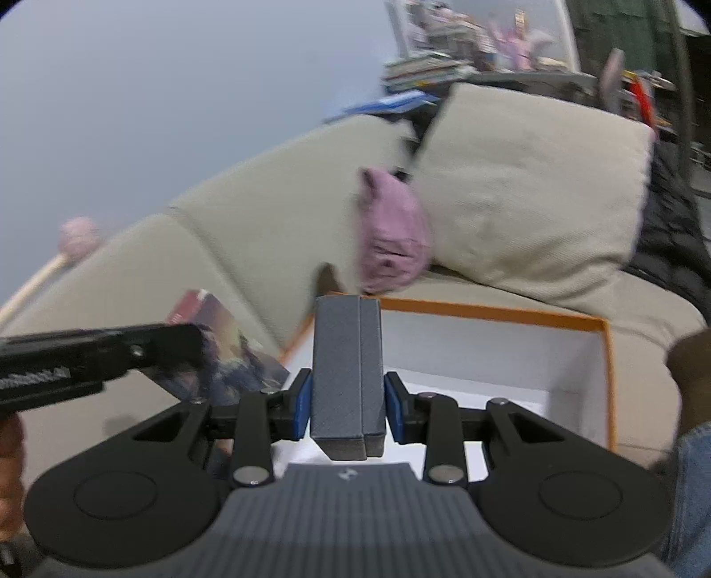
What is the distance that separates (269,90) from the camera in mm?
639

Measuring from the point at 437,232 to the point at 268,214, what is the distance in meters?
0.266

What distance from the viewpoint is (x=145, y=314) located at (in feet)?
1.204

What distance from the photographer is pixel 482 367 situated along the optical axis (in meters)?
0.356

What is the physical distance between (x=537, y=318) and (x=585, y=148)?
31.8 centimetres

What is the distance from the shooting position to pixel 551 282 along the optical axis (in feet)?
1.298

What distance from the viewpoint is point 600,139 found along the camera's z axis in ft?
1.205

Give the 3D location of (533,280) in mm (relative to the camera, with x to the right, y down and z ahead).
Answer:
(252, -33, 415)

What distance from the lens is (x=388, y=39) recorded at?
0.855 meters

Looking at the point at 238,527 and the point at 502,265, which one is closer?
the point at 238,527

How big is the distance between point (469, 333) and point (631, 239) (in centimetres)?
28.9

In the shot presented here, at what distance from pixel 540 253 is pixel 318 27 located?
2.643 ft

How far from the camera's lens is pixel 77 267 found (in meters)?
0.371

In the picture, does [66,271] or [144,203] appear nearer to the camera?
[66,271]

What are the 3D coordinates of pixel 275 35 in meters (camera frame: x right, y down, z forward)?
(-0.185, -0.647, 0.594)

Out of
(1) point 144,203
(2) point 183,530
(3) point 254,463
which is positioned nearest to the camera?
(2) point 183,530

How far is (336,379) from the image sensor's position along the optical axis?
0.406ft
